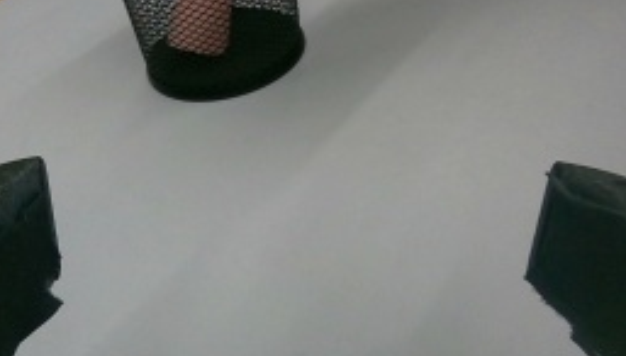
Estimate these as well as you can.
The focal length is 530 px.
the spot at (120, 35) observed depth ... 31cm
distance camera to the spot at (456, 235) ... 17cm
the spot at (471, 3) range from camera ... 29cm
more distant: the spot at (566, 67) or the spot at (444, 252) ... the spot at (566, 67)
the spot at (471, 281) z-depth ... 16cm
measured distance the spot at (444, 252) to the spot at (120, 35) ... 24cm
